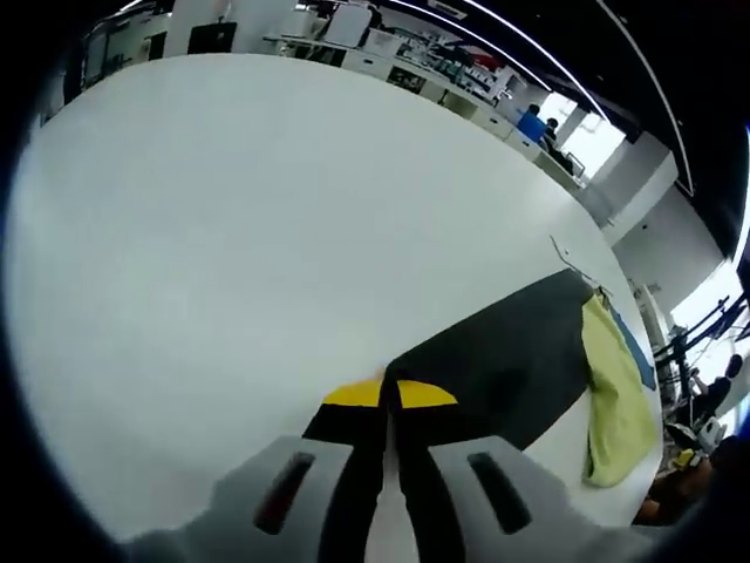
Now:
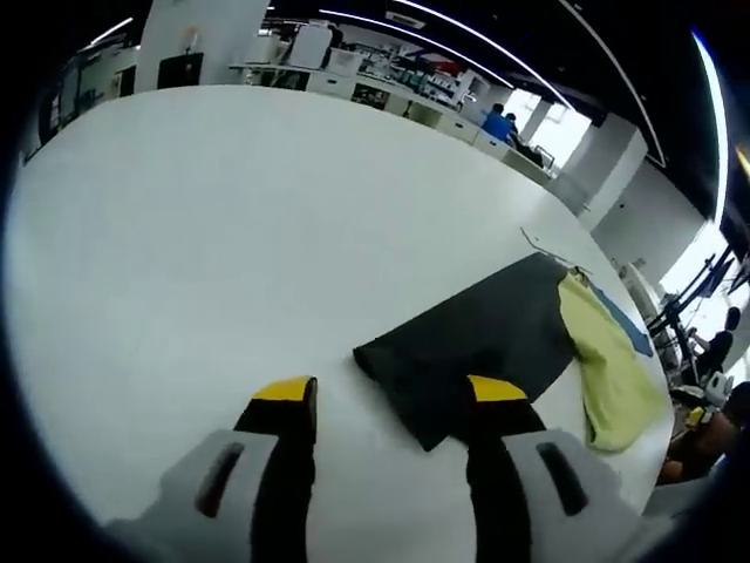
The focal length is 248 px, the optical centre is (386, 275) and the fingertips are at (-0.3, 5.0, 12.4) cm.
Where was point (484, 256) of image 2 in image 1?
[516, 266]
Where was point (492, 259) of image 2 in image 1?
[524, 271]
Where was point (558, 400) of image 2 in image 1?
[567, 431]
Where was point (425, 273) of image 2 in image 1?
[458, 281]
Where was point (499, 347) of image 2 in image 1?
[522, 370]
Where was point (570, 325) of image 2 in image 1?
[589, 351]
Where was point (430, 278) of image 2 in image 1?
[462, 286]
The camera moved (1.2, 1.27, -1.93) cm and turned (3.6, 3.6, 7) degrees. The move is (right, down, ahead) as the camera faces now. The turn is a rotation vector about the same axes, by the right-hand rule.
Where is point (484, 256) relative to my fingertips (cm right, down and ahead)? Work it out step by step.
Same point in image 1: (516, 266)
Lens distortion: too large to triangulate
Depth ≈ 27.5 cm
Right of the camera ≈ 11.5 cm
Down from the camera ≈ -2.3 cm
Offset = (right, down, depth) − fingertips = (11.5, -2.3, 27.5) − (-0.3, 5.0, 12.4) = (11.8, -7.3, 15.1) cm
Would closing now pinch that exact spot? no
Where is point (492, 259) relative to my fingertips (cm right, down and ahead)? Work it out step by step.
Same point in image 1: (524, 271)
Lens distortion: too large to triangulate
Depth ≈ 27.8 cm
Right of the camera ≈ 12.7 cm
Down from the camera ≈ -1.9 cm
Offset = (right, down, depth) − fingertips = (12.7, -1.9, 27.8) − (-0.3, 5.0, 12.4) = (13.0, -6.9, 15.4) cm
Would closing now pinch that exact spot? no
